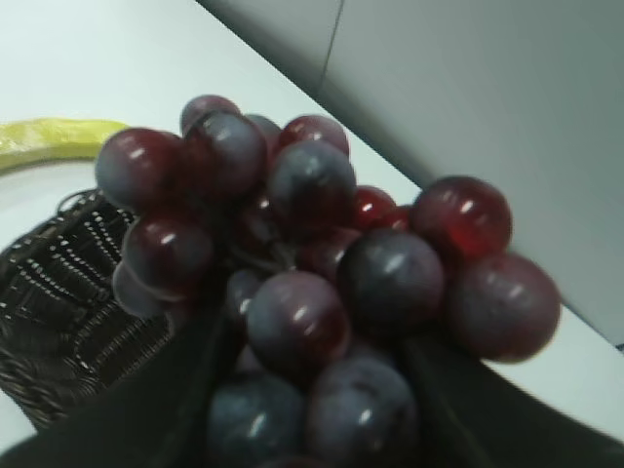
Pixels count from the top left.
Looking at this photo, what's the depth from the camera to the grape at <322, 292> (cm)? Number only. 8.8
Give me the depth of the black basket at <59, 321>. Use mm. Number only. 323
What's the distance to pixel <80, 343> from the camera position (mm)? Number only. 328
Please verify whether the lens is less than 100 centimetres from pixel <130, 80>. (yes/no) yes
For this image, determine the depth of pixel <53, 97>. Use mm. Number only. 485
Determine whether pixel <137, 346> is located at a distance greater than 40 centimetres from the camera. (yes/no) no
